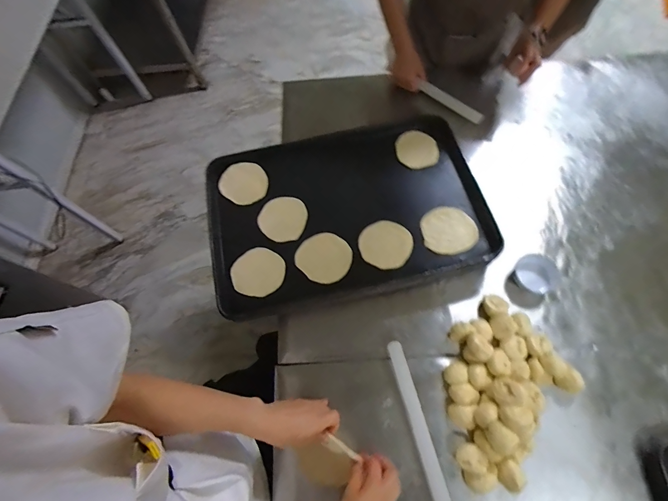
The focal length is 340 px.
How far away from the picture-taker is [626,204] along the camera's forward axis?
77.5 cm

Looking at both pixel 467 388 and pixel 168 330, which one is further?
pixel 168 330

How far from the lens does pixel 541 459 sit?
0.607 meters

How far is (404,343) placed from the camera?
2.231ft

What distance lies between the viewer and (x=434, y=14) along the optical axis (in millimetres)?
895

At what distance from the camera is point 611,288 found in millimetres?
692

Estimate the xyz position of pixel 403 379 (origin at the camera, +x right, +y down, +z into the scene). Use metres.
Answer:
(0.132, 0.246, 0.640)

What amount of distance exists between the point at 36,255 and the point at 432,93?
1733mm

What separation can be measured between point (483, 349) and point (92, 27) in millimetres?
1858

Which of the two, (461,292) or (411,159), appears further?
(411,159)

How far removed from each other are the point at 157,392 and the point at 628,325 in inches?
32.74

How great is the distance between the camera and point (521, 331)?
2.141 ft

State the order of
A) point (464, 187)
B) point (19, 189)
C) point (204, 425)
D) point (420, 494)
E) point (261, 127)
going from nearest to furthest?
1. point (204, 425)
2. point (420, 494)
3. point (464, 187)
4. point (19, 189)
5. point (261, 127)

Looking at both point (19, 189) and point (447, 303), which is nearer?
point (447, 303)

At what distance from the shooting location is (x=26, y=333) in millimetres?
233

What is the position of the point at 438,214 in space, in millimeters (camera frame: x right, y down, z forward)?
(226, -77, 731)

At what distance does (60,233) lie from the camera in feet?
4.795

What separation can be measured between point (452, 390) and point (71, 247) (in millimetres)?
1721

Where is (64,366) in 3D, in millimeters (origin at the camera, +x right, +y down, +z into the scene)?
(-206, 88, 257)

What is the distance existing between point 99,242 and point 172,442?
1440 mm

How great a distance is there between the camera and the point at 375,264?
2.288ft

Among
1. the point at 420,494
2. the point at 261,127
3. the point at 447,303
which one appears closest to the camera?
the point at 420,494

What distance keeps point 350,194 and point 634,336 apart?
63.3 cm
